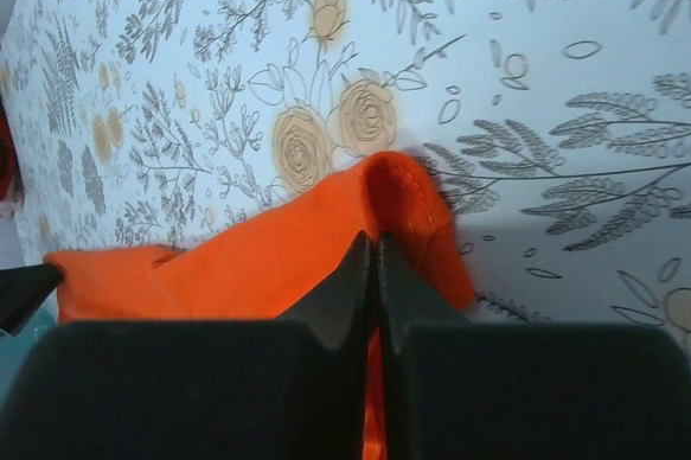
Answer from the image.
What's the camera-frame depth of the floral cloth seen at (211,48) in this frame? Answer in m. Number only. 0.220
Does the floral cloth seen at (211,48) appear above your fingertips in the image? yes
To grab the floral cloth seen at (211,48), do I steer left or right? left
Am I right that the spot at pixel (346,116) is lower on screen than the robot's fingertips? no
